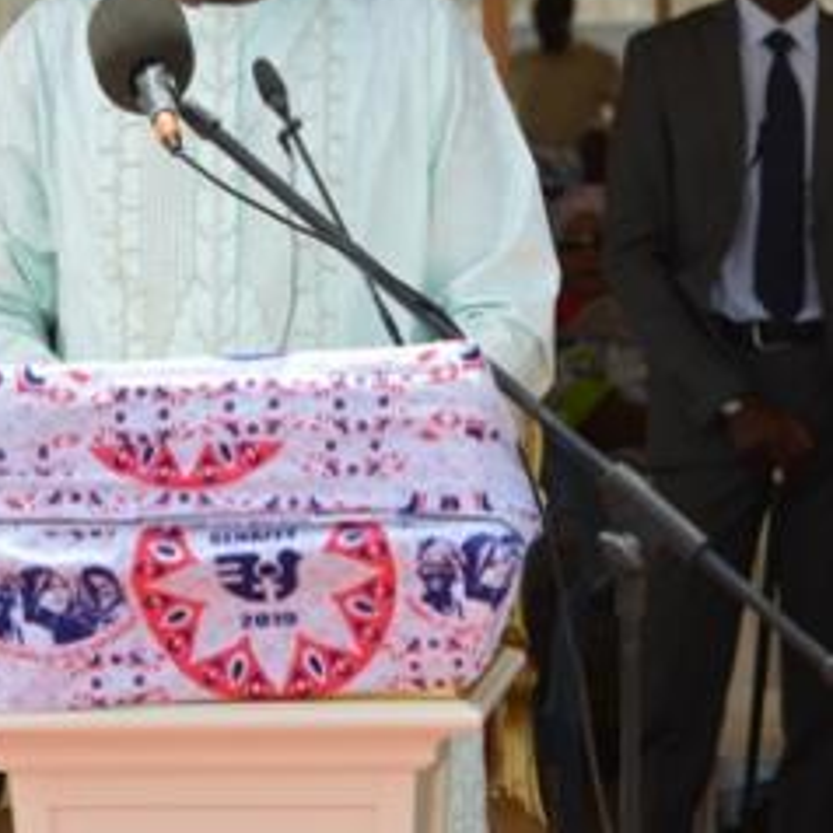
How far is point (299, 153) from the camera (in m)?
6.10
